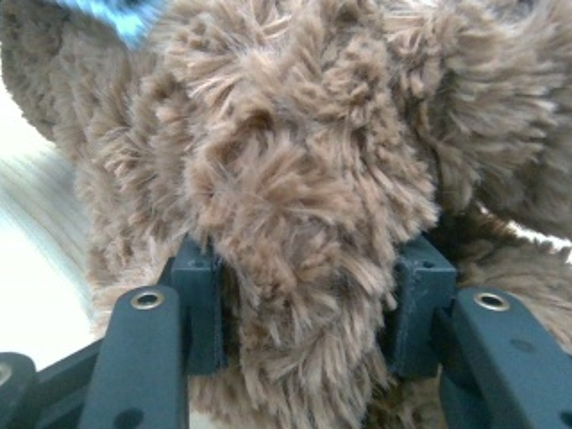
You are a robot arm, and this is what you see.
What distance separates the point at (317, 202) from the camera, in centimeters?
7.4 centimeters.

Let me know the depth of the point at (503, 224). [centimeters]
9.7 centimeters.

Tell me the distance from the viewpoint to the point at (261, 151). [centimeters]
7.5 centimeters.

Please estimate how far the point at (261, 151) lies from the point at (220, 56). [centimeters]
2.4 centimeters.

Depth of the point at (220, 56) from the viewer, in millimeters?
81 millimeters.

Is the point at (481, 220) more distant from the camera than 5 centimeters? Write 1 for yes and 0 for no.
1

